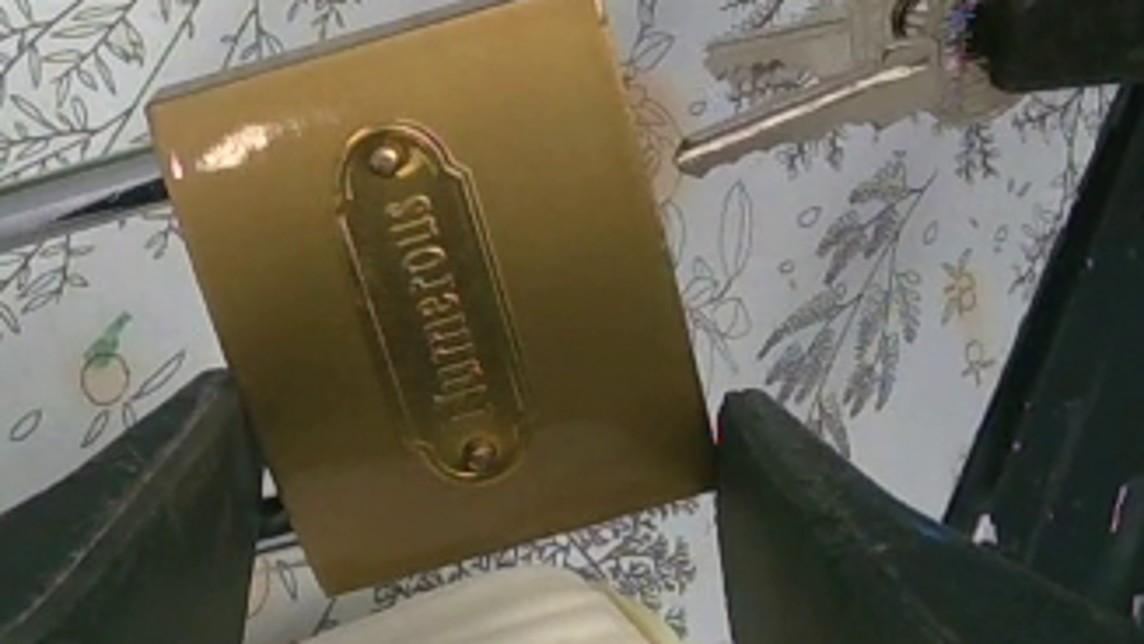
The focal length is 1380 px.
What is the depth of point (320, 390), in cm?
13.6
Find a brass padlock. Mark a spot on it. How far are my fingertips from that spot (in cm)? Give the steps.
Where the fingertips would meet: pixel (488, 413), depth ≈ 14.9 cm
Brass padlock: pixel (414, 201), depth ≈ 13.1 cm
Forward = object depth - fingertip depth = 13.1 - 14.9 = -1.8 cm
Right of the fingertips ≈ -0.7 cm
Down from the fingertips ≈ -2.2 cm
Distance = √(forward² + right² + down²) = √((-1.8)² + (-0.7)² + (-2.2)²) = 2.9 cm
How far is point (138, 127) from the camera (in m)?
0.234
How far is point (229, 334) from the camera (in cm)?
13.4
